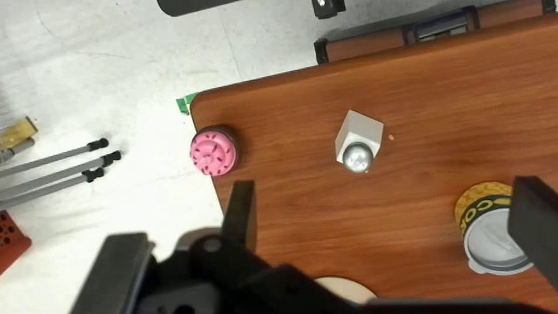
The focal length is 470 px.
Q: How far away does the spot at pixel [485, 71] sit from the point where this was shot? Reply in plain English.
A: The camera is separated from the spot at pixel [485, 71] by 408 millimeters.
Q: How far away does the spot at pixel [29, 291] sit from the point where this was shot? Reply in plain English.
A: The camera is separated from the spot at pixel [29, 291] by 1716 millimeters.
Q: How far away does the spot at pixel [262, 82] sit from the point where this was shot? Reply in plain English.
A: The camera is separated from the spot at pixel [262, 82] by 459 millimeters.
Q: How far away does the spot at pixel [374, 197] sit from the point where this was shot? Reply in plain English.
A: The camera is separated from the spot at pixel [374, 197] by 474 millimeters.
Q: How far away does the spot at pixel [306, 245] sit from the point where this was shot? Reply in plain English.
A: The camera is separated from the spot at pixel [306, 245] by 510 millimeters.
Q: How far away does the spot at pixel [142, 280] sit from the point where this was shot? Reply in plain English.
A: The camera is separated from the spot at pixel [142, 280] by 103 millimeters.
